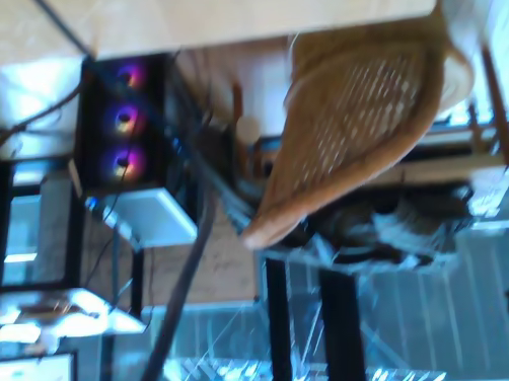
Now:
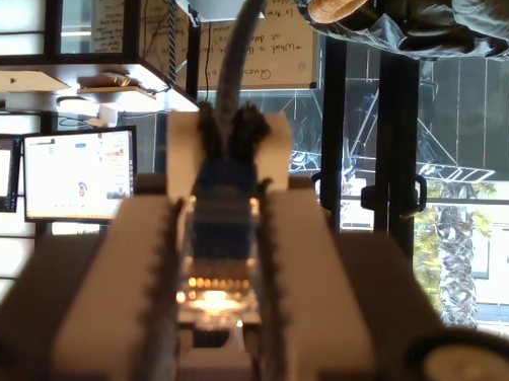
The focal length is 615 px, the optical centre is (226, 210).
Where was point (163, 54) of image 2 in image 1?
[107, 276]
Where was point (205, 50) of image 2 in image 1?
[149, 269]
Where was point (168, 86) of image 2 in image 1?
[112, 308]
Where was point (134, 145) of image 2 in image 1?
[75, 369]
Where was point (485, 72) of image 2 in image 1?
[419, 279]
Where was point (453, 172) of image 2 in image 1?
[407, 376]
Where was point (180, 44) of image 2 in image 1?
[124, 266]
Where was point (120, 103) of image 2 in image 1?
[61, 329]
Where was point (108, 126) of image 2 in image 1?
[48, 352]
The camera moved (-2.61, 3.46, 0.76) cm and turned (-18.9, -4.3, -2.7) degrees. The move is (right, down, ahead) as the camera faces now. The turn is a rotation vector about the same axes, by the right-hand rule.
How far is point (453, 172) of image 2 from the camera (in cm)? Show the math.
Same point in image 1: (407, 376)
Lens distortion: small
With the camera's turn undone = (407, 376) rotated by (18.9, 4.3, 2.7) degrees = (448, 180)
Disparity in y = 180 - 172 = 8 px, too small to triangulate
Estimated depth ≈ 272.4 cm
